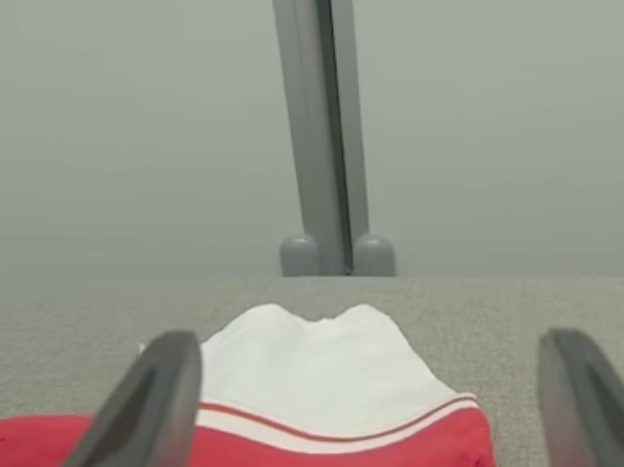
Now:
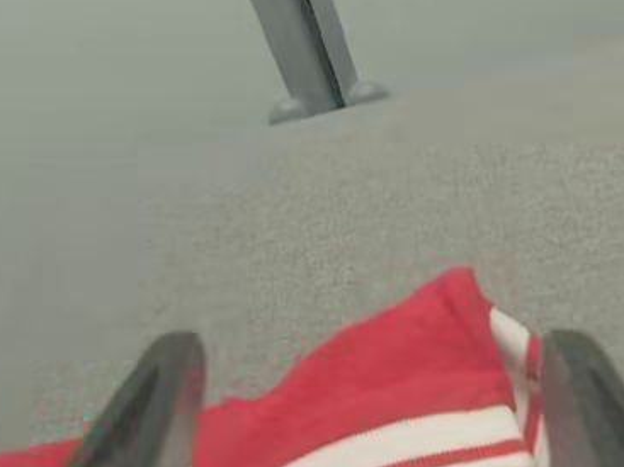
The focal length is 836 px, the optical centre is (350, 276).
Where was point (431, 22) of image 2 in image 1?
[446, 200]
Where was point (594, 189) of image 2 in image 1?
hidden
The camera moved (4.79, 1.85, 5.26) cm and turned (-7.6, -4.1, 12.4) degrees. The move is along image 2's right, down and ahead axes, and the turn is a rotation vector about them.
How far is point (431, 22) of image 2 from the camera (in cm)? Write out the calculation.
Match in image 1: (446, 200)
Lens distortion: small
With the camera's turn undone = (446, 200) rotated by (7.6, 4.1, -12.4) degrees = (478, 59)
Disparity in x = 478 - 431 = 47 px
Pixels from centre = 478 - 350 = 128 px
Depth = (focal length × move right - pixels from centre × move ahead) / disparity = (836 × 4.79 - 128 × 5.26) / 47 = (4004.44 - 673.28) / 47 = 3331.16 / 47 = 70.9 cm
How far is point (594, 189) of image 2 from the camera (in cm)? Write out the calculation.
Match in image 1: hidden, so can't triangulate
Depth ≈ 29.1 cm
